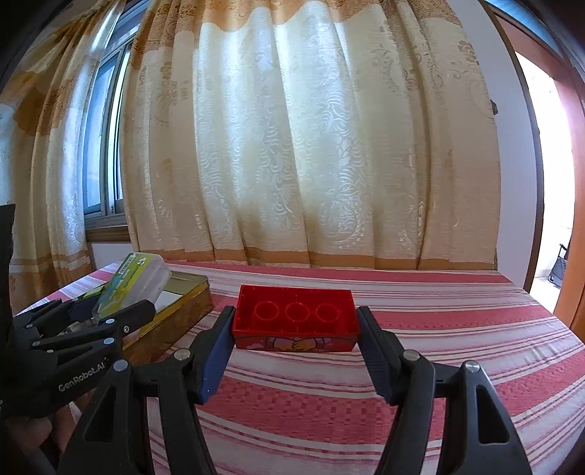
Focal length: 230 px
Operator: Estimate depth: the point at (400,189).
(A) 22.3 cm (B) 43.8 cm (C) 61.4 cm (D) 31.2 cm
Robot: (B)
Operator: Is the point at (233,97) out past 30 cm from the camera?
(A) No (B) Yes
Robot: (B)
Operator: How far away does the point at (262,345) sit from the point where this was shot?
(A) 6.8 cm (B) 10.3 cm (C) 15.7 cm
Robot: (B)
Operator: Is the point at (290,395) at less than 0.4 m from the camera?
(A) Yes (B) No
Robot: (A)
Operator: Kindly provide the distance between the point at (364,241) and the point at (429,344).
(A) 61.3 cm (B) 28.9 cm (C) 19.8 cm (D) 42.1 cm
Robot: (B)
